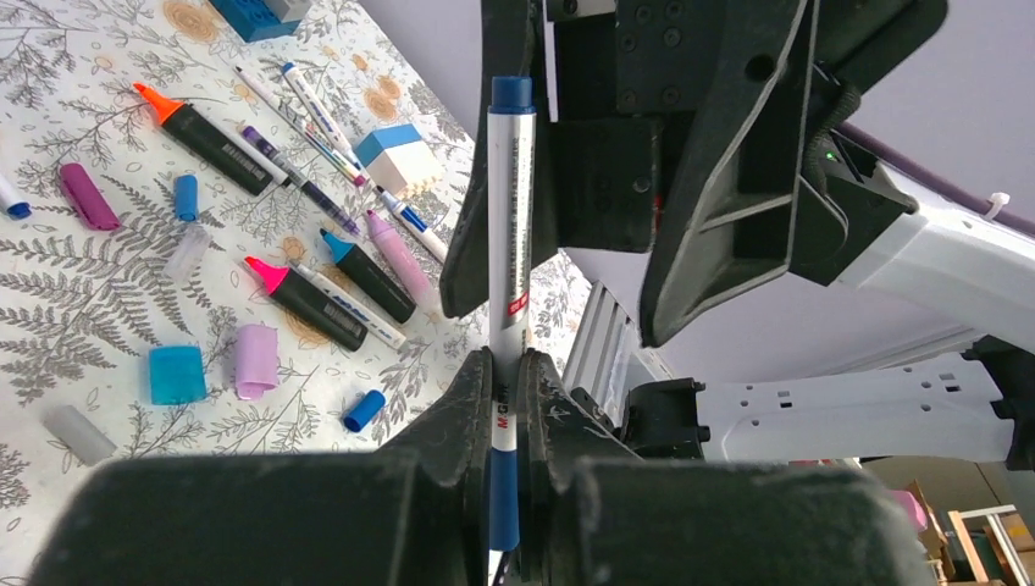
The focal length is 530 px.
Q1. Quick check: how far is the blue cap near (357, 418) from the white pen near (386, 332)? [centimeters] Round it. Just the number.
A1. 8

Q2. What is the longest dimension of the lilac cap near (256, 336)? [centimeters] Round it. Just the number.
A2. 5

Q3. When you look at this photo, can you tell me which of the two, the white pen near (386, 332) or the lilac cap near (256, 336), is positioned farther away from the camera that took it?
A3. white pen

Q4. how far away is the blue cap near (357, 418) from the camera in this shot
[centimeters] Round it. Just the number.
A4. 36

